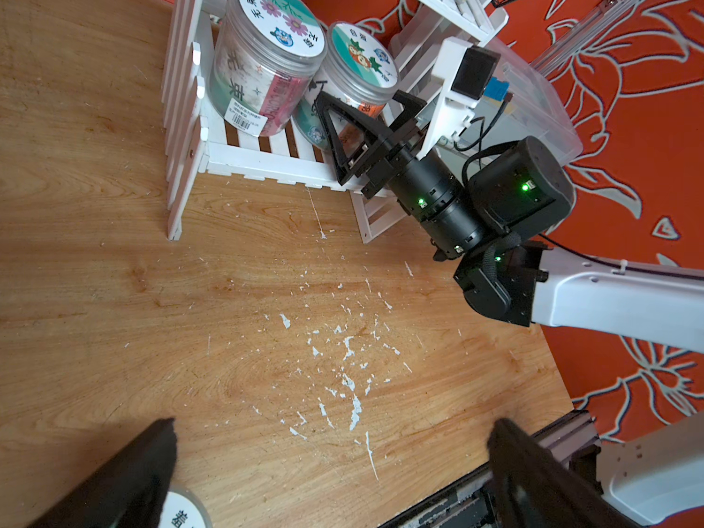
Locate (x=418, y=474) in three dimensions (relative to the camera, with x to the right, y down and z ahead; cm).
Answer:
(8.3, 25.3, 42.1)

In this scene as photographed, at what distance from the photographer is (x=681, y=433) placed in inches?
14.75

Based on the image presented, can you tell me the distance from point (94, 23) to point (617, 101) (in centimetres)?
94.0

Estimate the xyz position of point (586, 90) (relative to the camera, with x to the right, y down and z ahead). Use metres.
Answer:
(0.517, -0.362, 0.734)

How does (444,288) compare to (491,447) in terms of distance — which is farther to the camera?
(444,288)

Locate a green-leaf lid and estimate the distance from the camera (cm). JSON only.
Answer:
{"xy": [185, 524], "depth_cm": 20.1}

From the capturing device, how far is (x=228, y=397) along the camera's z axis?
1.046 feet

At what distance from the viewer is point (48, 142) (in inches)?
11.77

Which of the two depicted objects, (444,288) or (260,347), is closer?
(260,347)

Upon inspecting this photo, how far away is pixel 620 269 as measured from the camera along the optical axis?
11.39 inches

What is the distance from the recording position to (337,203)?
0.510 m

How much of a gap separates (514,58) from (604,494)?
69.4 centimetres

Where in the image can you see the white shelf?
[185,104]

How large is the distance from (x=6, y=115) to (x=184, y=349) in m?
0.281

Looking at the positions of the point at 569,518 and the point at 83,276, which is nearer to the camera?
the point at 569,518

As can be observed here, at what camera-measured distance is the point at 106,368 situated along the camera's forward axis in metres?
0.268

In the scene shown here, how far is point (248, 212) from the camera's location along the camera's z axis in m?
0.409

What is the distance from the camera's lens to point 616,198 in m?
0.696

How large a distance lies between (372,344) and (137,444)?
0.387 m
